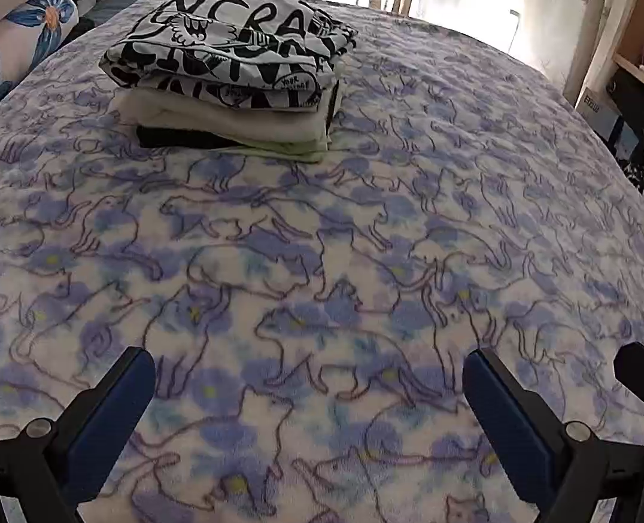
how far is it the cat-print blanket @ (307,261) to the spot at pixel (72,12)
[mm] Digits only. 982
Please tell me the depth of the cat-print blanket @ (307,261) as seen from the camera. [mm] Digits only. 327
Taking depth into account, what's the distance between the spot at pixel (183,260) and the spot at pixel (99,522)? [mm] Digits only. 221
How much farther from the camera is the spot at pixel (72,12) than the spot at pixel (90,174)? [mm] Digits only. 291
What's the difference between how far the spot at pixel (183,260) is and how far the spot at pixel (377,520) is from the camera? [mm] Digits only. 114
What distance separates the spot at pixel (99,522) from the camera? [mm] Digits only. 149
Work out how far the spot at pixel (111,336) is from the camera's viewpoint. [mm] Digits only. 240
